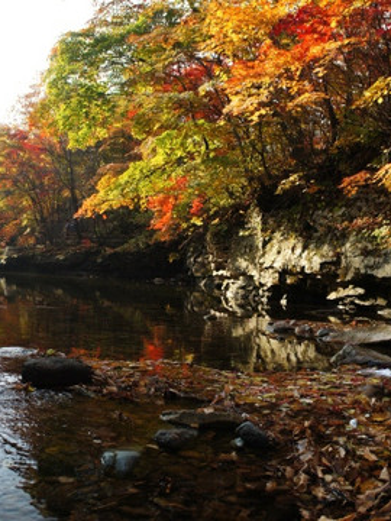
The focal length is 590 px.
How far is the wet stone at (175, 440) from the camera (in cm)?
475.8
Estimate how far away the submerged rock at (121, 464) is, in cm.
430.5
